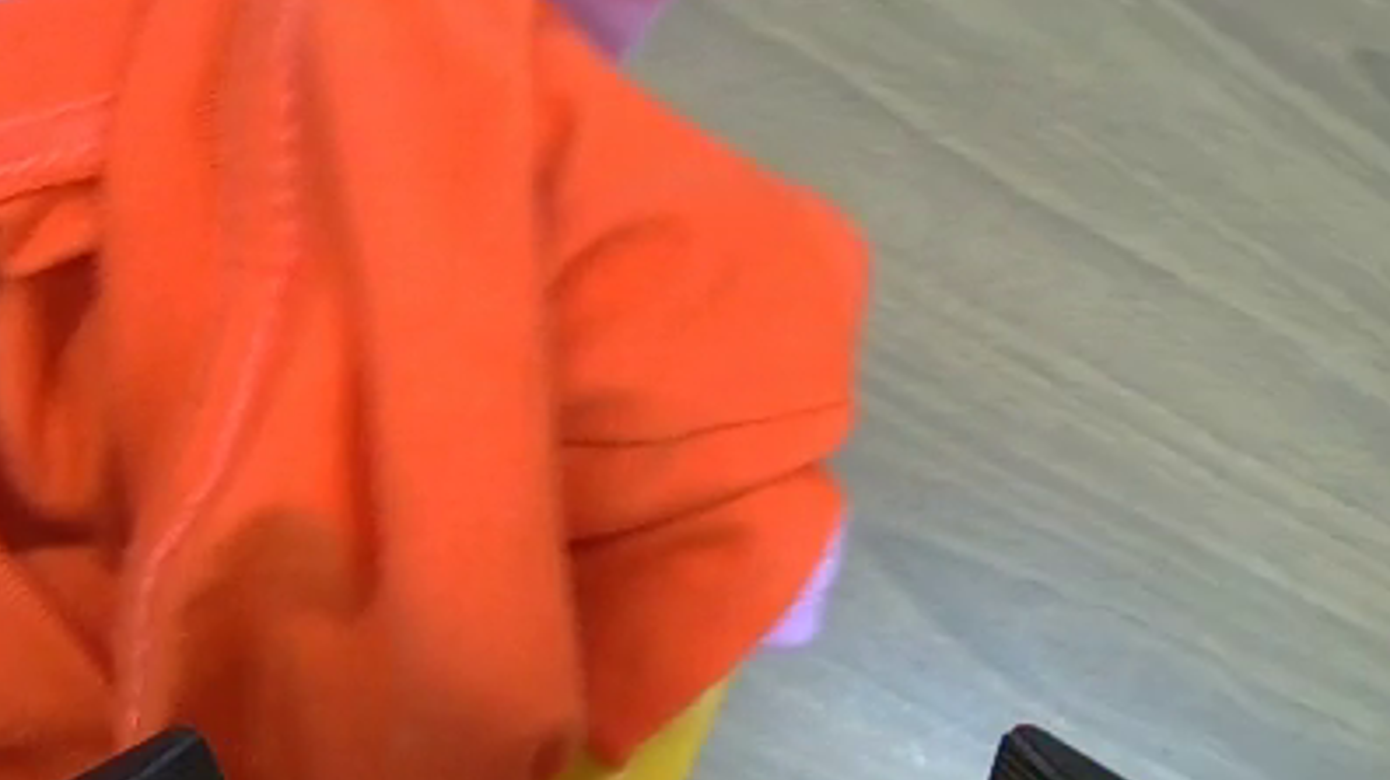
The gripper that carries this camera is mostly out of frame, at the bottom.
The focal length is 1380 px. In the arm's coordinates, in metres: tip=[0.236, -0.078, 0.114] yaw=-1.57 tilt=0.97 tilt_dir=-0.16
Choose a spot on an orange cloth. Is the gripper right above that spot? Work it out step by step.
Orange cloth: pixel (274, 358)
Spot straight below the gripper: (568, 759)
Gap right in the image ≈ -0.035 m
Gap up in the image ≈ 0.045 m
Image right, in the arm's axes = (cos(yaw), sin(yaw)) = (cos(-1.57), sin(-1.57)) = (0.001, -1.000)
Image up, in the arm's axes = (-sin(yaw), cos(yaw)) = (1.000, 0.001)
Move = gap right · image right + gap up · image up = -0.035 · (0.001, -1.000) + 0.045 · (1.000, 0.001) = (0.045, 0.035) m
Goal = tip + move = (0.236, -0.078) + (0.045, 0.035) = (0.281, -0.043) m
Length of the move = √(0.045² + 0.035²) = 0.057 m
Lined up (within 0.02 m)? 0.057 ≥ 0.02, so no
